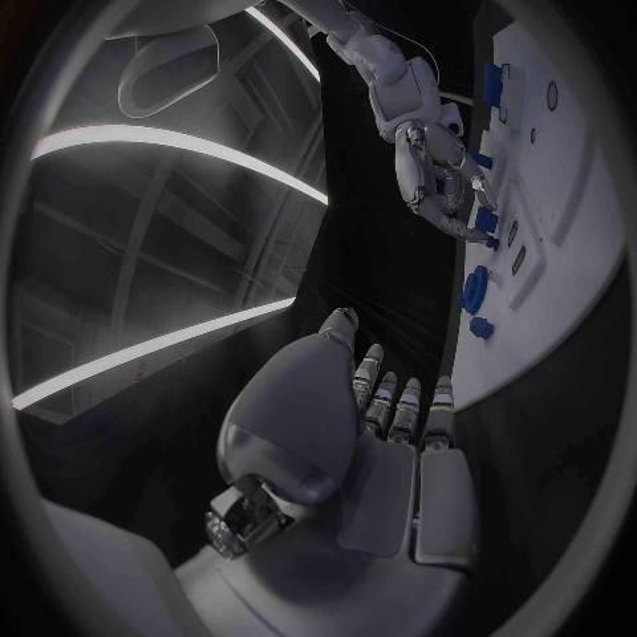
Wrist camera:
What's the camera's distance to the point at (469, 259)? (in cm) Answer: 23.2cm
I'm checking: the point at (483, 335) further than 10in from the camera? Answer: No
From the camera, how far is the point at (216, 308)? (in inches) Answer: 82.7in
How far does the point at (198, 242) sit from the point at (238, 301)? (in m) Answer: 0.805m
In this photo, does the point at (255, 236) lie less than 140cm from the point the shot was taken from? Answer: No
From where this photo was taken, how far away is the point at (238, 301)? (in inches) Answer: 88.7in
